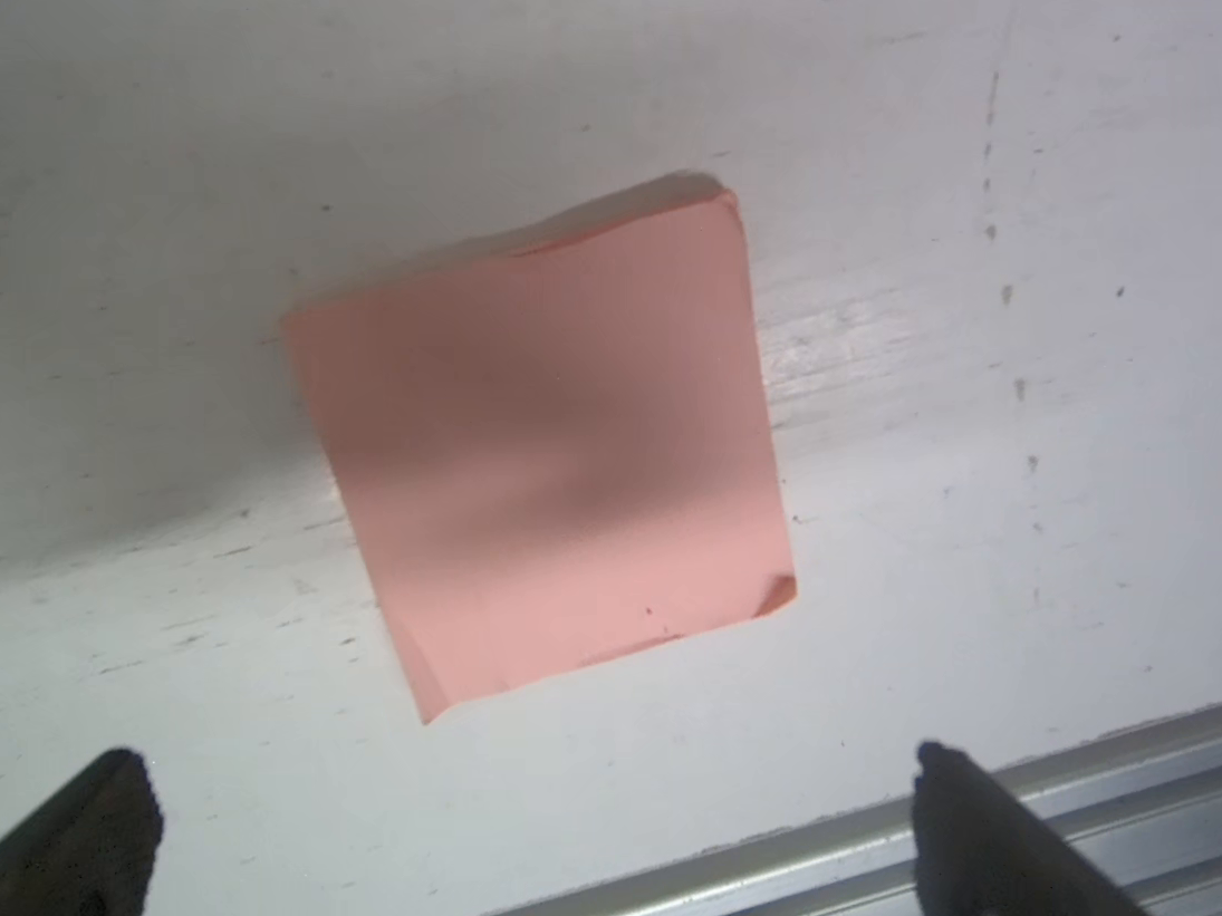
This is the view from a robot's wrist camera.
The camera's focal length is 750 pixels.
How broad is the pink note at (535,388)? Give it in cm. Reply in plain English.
The pink note at (535,388) has a width of 7.8 cm.

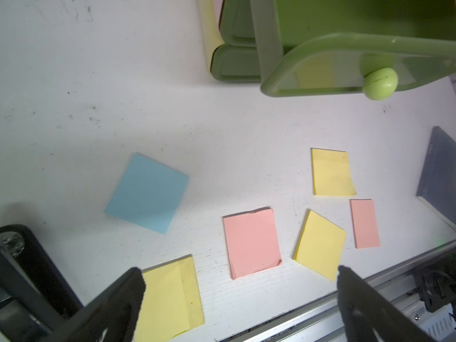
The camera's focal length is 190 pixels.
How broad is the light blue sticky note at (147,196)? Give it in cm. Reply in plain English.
The light blue sticky note at (147,196) has a width of 7.6 cm.

